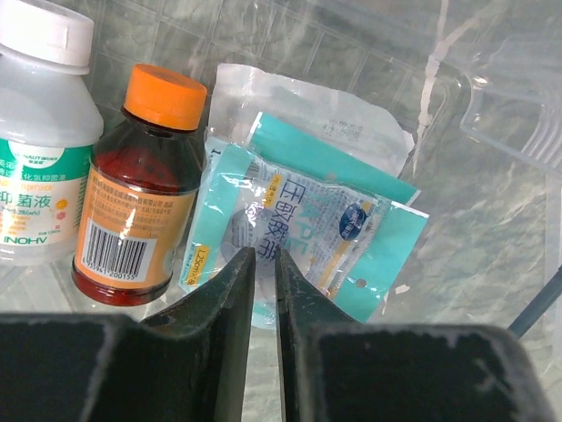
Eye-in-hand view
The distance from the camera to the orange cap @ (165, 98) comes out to 5.1 inches.
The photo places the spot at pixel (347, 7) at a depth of 5.9 inches.
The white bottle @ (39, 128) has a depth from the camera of 4.9 inches.
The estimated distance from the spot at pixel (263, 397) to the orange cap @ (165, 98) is 8.6 inches.
